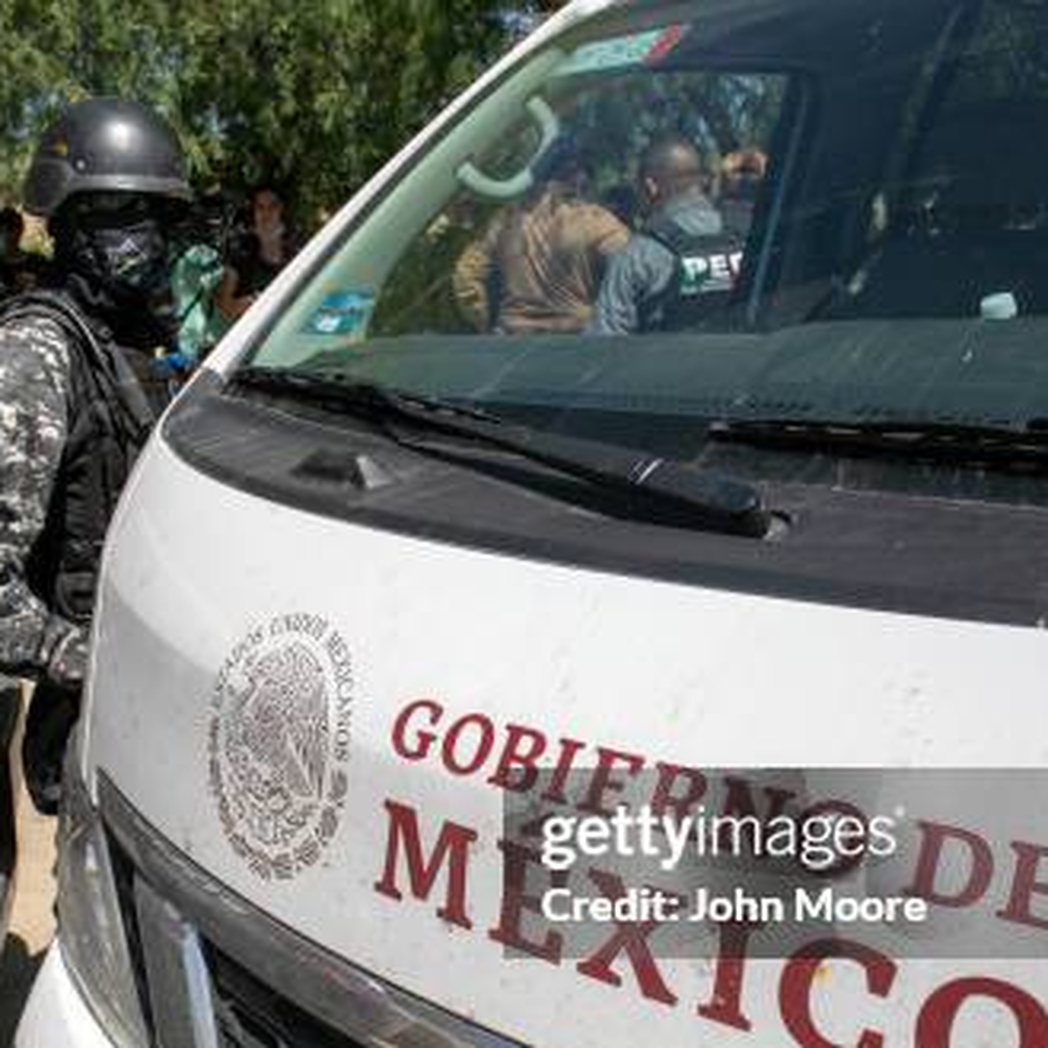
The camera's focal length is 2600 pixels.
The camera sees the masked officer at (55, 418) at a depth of 12.8 feet.
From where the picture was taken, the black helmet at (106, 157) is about 13.4 feet away.
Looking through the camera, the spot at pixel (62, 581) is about 13.4 feet away.
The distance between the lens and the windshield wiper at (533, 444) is 8.9 feet.
